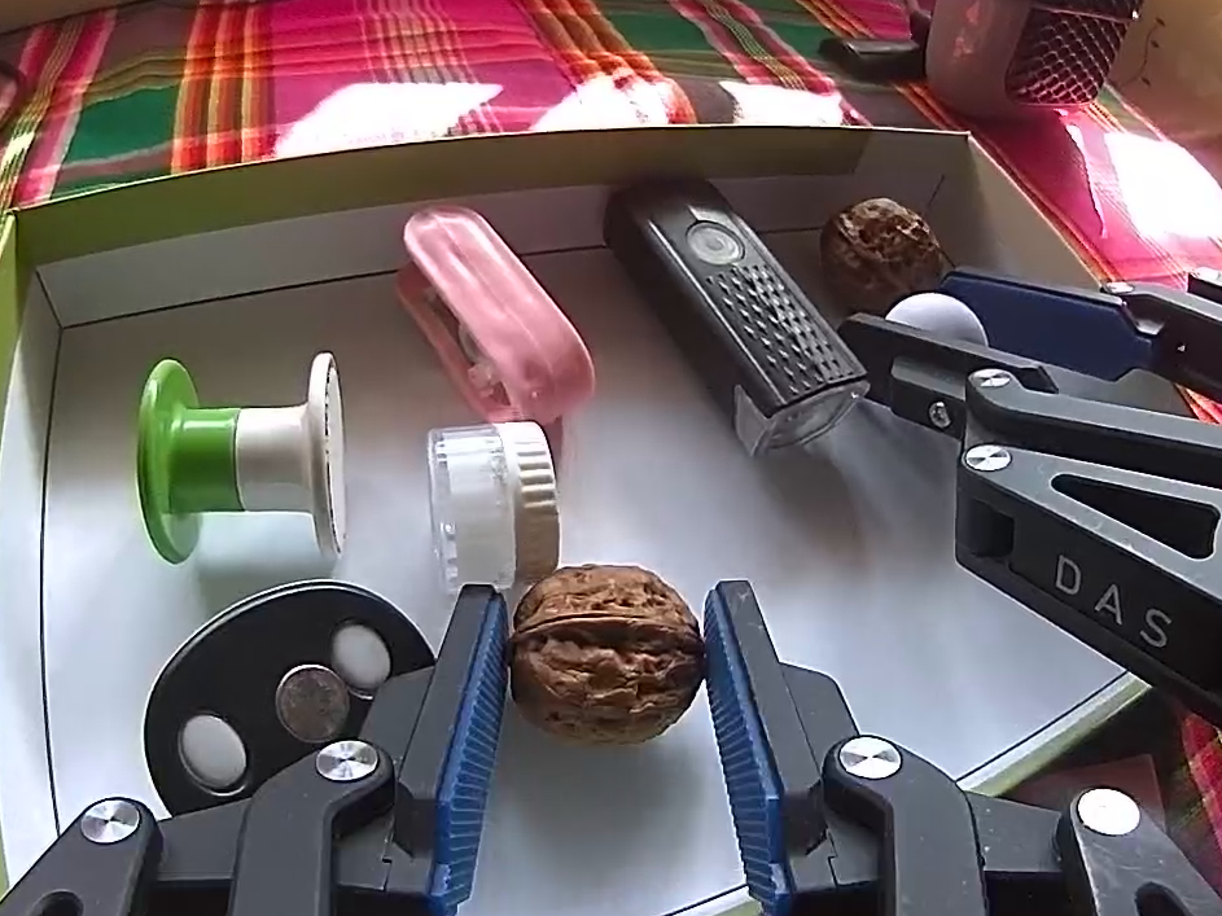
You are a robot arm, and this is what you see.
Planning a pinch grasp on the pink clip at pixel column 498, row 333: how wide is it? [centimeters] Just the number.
2.5
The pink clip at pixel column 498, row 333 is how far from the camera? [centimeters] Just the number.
14.2
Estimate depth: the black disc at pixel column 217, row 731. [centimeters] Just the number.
9.0
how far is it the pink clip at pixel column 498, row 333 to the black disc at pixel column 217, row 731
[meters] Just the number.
0.082
